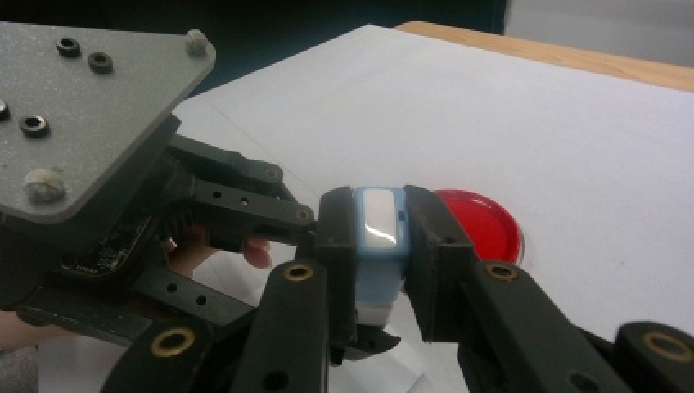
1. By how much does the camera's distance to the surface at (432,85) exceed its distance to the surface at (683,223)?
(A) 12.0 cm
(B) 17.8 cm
B
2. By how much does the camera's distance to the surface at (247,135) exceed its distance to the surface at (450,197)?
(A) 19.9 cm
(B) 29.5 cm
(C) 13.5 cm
C
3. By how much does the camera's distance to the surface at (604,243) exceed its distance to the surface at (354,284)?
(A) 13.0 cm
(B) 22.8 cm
A
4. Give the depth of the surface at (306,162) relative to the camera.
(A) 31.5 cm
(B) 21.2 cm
A
